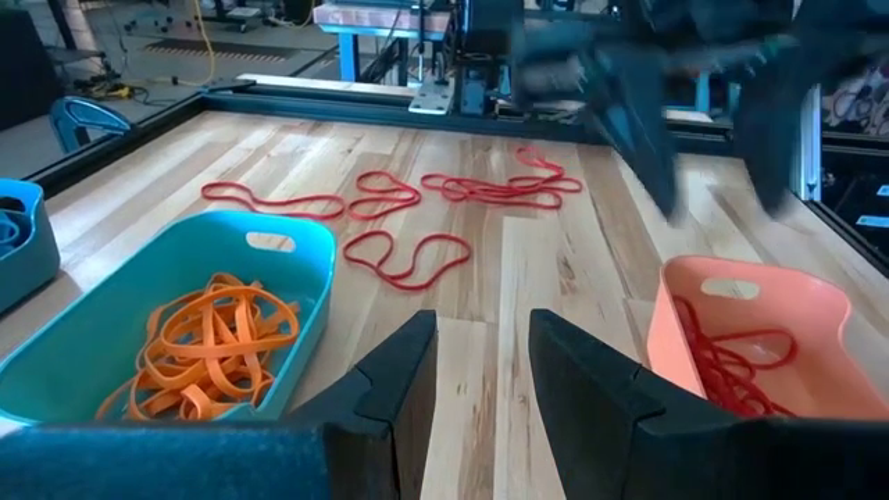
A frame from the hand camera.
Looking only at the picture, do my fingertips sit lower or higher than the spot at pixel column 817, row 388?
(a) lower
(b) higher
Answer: (b) higher
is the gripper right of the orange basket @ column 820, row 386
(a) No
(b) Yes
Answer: (a) No
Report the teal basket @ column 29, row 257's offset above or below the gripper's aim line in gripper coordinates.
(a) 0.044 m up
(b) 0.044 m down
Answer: (b) 0.044 m down
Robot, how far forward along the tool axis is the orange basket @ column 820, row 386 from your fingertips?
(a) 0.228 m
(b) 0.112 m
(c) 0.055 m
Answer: (b) 0.112 m
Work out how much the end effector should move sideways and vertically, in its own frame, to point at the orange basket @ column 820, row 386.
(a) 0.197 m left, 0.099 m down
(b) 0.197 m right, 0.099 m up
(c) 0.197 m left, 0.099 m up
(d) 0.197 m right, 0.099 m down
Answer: (d) 0.197 m right, 0.099 m down
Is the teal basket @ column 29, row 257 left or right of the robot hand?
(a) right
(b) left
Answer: (b) left
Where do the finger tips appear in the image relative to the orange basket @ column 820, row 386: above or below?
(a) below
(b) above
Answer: (b) above
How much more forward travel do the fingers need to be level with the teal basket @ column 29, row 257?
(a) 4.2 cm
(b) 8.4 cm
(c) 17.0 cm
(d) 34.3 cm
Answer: (c) 17.0 cm
